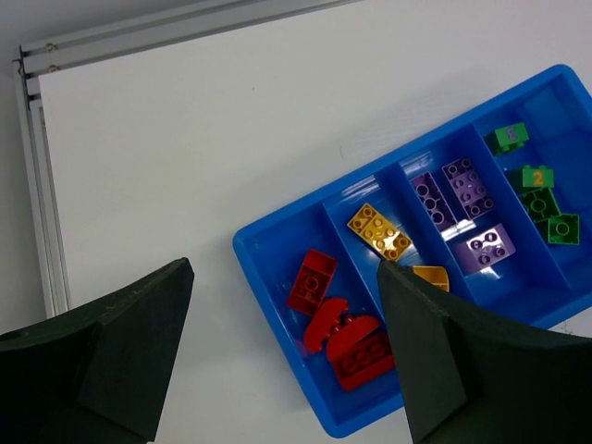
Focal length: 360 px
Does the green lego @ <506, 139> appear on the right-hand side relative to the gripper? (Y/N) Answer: Y.
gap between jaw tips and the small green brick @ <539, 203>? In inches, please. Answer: Close to 13.0 inches.
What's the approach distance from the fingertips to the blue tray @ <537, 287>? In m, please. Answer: That'd be 0.102 meters.
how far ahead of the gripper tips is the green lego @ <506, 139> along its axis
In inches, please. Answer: It's 8.6 inches.
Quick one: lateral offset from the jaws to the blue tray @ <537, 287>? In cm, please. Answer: That's 25.1 centimeters to the right.
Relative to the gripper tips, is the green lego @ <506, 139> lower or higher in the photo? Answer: In the photo, the green lego @ <506, 139> appears higher than the gripper tips.
